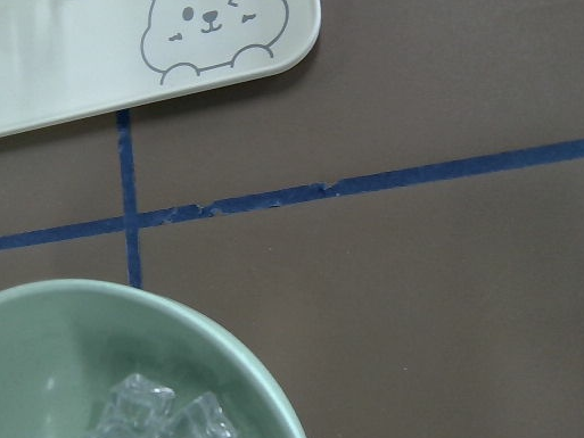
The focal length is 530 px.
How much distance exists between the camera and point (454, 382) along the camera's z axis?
0.939 feet

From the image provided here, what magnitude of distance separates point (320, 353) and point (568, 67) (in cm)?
20.8

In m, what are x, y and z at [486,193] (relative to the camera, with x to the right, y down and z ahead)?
(0.106, -0.014, 0.293)

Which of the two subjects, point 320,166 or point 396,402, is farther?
point 320,166

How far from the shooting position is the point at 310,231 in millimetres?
315

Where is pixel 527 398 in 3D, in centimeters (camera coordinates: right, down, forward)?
(12.2, 9.3, 27.7)

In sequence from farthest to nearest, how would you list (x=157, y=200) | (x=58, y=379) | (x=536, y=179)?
(x=157, y=200), (x=536, y=179), (x=58, y=379)

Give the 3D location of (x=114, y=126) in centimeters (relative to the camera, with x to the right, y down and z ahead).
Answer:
(-12.2, -6.3, 35.8)

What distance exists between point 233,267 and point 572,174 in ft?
0.642

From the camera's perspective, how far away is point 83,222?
0.356m

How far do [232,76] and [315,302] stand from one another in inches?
5.84

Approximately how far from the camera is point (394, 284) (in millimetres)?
300

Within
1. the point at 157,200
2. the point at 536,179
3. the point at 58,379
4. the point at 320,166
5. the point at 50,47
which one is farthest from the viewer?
the point at 50,47

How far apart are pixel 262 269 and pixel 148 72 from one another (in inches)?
6.10

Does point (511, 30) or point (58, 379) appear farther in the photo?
point (511, 30)

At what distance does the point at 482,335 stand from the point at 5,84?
367mm

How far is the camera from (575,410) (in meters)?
0.270

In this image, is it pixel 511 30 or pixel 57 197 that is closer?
pixel 511 30

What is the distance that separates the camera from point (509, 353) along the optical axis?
281mm

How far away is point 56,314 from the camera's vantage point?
0.607ft

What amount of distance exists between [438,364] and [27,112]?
1.064 ft

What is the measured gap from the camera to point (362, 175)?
31.1 centimetres

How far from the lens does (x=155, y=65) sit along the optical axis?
35.2 centimetres
